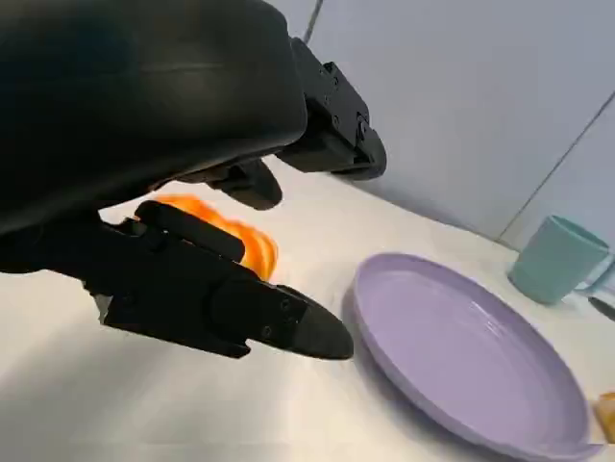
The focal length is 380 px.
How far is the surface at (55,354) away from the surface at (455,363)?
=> 269 millimetres.
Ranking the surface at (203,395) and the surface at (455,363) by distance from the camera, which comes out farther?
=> The surface at (455,363).
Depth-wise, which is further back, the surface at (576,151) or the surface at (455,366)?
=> The surface at (576,151).
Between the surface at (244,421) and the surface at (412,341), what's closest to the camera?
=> The surface at (244,421).
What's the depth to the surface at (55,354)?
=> 180 millimetres.
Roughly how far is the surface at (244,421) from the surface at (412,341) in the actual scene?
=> 157 millimetres.
